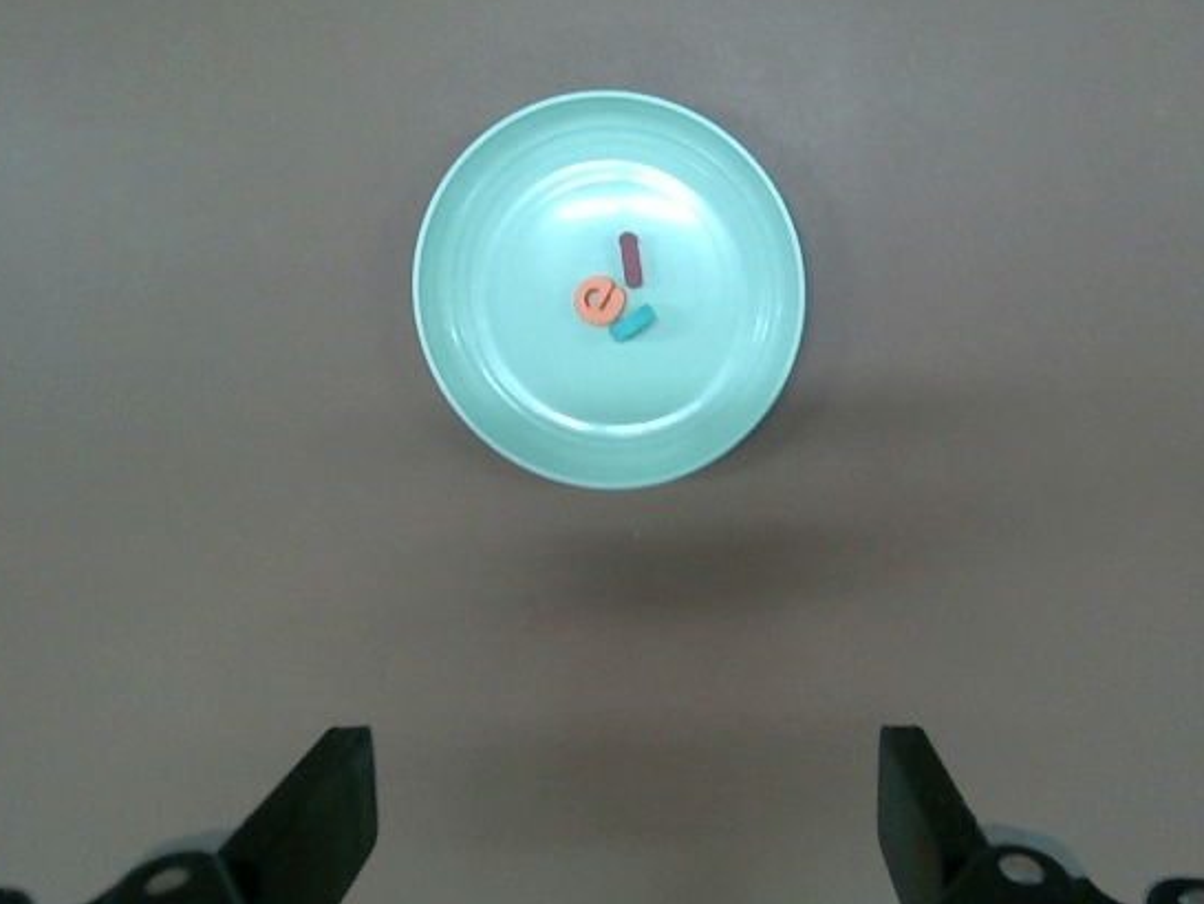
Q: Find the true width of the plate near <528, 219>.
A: 19.6 cm
